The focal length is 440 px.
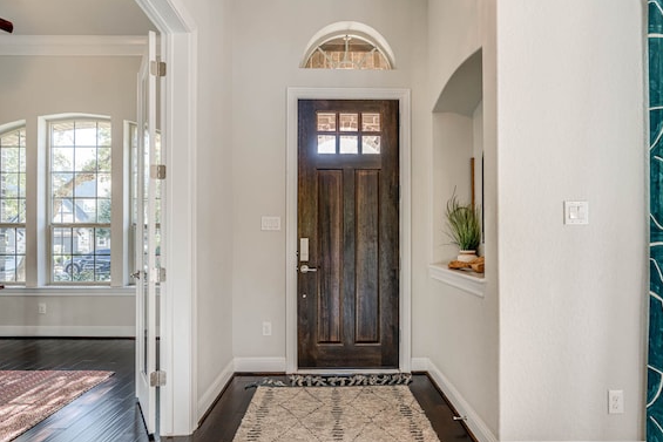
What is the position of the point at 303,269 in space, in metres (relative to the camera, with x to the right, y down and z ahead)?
(-0.23, 0.40, 3.63)

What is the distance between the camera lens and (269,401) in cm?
296

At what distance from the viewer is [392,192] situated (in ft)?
12.0

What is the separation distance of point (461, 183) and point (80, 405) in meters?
3.23

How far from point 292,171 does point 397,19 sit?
157 cm

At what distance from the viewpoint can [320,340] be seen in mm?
3625

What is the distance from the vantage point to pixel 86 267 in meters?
5.05

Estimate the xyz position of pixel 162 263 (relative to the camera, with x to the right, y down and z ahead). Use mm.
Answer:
(-978, 245, 2531)

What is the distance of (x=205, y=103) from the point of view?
288 cm

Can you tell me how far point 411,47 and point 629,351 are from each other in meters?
2.77

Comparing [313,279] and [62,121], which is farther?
[62,121]

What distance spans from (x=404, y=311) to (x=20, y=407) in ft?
9.25

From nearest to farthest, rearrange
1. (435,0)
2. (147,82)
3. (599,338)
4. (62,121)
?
(599,338), (147,82), (435,0), (62,121)

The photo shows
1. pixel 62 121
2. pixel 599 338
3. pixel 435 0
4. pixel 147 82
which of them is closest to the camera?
pixel 599 338

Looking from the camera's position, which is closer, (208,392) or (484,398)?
(484,398)

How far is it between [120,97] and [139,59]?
1.59 ft

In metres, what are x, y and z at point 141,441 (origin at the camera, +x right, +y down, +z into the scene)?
(-1.06, 1.23, 2.42)

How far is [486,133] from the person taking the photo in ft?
7.71

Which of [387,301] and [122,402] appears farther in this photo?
[387,301]

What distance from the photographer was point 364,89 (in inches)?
145

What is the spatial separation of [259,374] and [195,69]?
2.37m

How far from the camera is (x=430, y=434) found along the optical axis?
8.01 feet

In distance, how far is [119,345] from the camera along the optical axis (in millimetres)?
4533
